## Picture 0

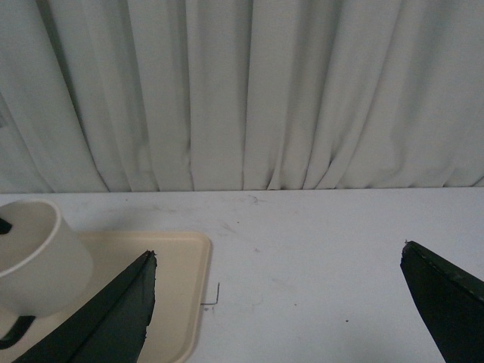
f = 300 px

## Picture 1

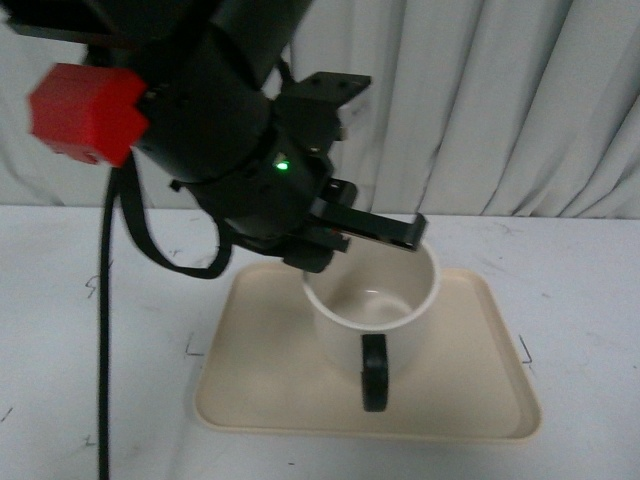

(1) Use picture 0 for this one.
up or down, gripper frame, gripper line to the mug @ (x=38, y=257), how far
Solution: The mug @ (x=38, y=257) is 0.131 m down.
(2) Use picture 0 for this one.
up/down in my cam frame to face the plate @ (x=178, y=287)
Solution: Down, as the camera sees it.
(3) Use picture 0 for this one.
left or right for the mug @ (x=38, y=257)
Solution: The answer is left.
